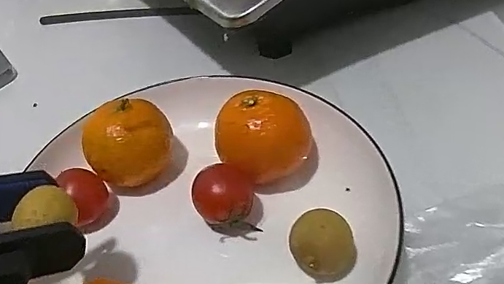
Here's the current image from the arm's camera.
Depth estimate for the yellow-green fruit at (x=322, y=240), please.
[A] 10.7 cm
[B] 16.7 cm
[B] 16.7 cm
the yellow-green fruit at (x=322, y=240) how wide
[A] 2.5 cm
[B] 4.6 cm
[A] 2.5 cm
